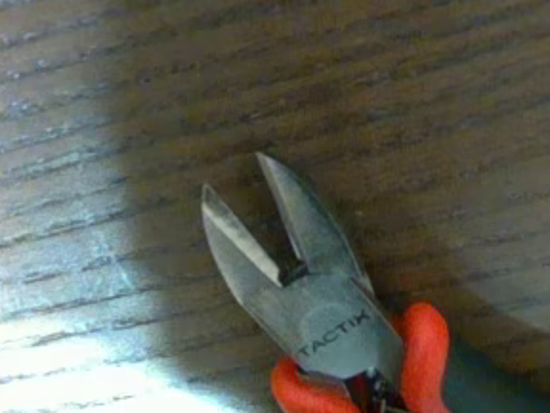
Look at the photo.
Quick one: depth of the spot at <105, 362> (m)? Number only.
0.090
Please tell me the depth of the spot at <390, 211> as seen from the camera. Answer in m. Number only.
0.077
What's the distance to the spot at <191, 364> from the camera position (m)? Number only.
0.089
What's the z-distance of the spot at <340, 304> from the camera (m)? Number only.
0.079
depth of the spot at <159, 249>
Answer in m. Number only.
0.083
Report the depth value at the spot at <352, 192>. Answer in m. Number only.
0.077
